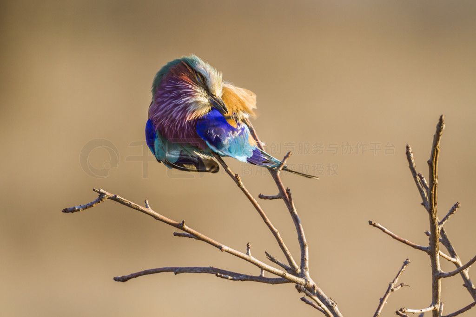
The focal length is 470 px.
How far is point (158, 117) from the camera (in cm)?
65.9
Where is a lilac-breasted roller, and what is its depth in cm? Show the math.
Position in the image: (201, 119)
Endpoints: (153, 83), (315, 177)
Size in the image = sqrt((315 - 153)**2 + (177 - 83)**2) = 187 px
Physical size ~ 26.5 cm
Depth = focal length * physical size / size in the image = 470 * 26.5 / 187 = 66.6 cm
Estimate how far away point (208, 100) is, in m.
0.659
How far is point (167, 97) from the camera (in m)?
0.653
